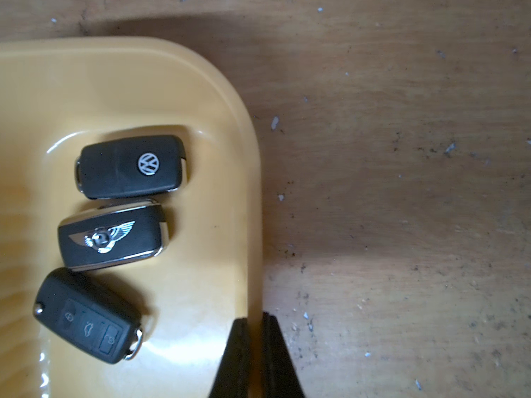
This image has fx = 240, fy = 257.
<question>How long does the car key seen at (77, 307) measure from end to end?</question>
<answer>6.7 cm.</answer>
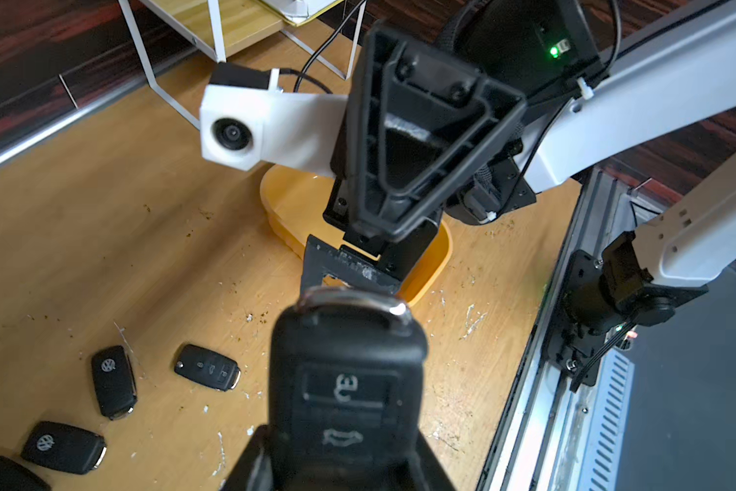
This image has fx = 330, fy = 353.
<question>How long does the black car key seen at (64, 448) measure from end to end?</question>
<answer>7.0 cm.</answer>
